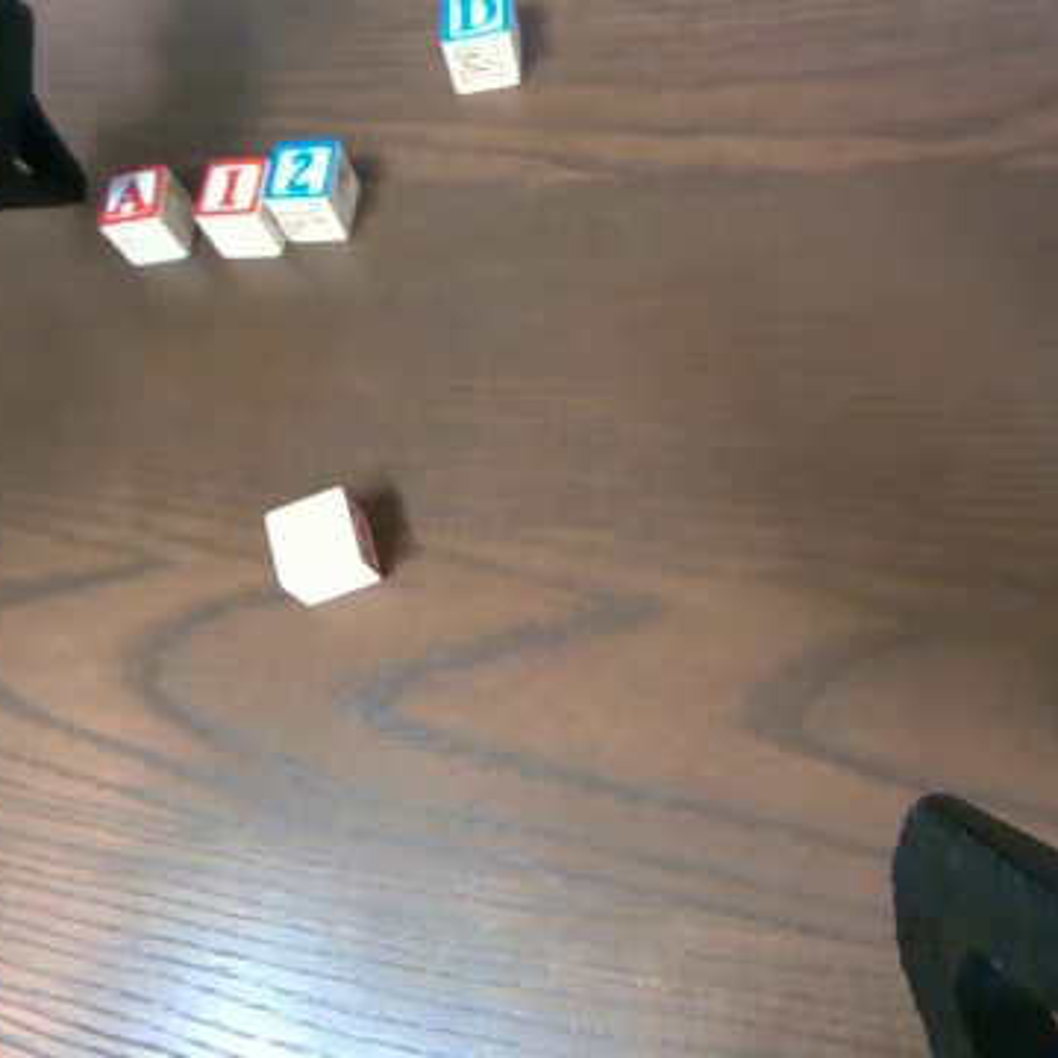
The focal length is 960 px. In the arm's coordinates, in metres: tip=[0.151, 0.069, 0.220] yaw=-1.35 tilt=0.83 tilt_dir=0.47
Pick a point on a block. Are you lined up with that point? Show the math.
Block: at (324, 556)
Where the gripper would land, going straight down: (613, 887)
Gap right in the image ≈ -0.091 m
Gap up in the image ≈ 0.111 m
Image right, in the arm's axes = (cos(yaw), sin(yaw)) = (cos(-1.35), sin(-1.35)) = (0.219, -0.976)
Image up, in the arm's axes = (-sin(yaw), cos(yaw)) = (0.976, 0.219)
Move = gap right × image right + gap up × image up = -0.091 × (0.219, -0.976) + 0.111 × (0.976, 0.219) = (0.088, 0.113) m
Target = tip + move = (0.151, 0.069) + (0.088, 0.113) = (0.239, 0.182) m
Length of the move = √(0.088² + 0.113²) = 0.143 m
Lined up (within 0.02 m)? 0.143 ≥ 0.02, so no
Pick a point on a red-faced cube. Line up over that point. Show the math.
Red-faced cube: at (239, 224)
Where the gripper would land, going straight down: (613, 887)
Gap right in the image ≈ -0.136 m
Gap up in the image ≈ 0.264 m
Image right, in the arm's axes = (cos(yaw), sin(yaw)) = (cos(-1.35), sin(-1.35)) = (0.219, -0.976)
Image up, in the arm's axes = (-sin(yaw), cos(yaw)) = (0.976, 0.219)
Move = gap right × image right + gap up × image up = -0.136 × (0.219, -0.976) + 0.264 × (0.976, 0.219) = (0.228, 0.191) m
Target = tip + move = (0.151, 0.069) + (0.228, 0.191) = (0.379, 0.260) m
Length of the move = √(0.228² + 0.191²) = 0.297 m
Lined up before moving (within 0.02 m)? 0.297 ≥ 0.02, so no
